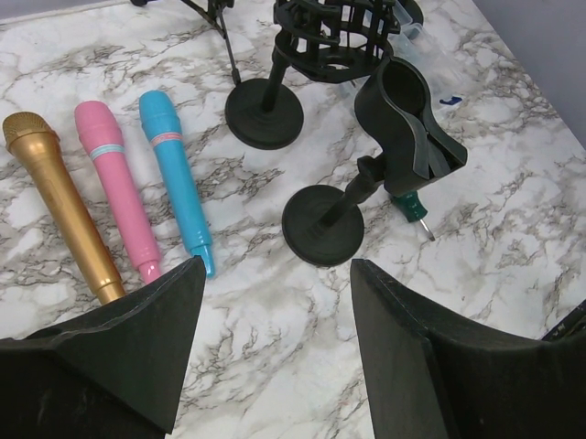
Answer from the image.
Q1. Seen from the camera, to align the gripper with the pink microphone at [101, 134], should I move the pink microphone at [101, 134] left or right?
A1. Right.

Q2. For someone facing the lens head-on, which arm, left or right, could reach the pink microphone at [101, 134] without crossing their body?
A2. Right.

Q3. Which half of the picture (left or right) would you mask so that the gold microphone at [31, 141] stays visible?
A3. Right.

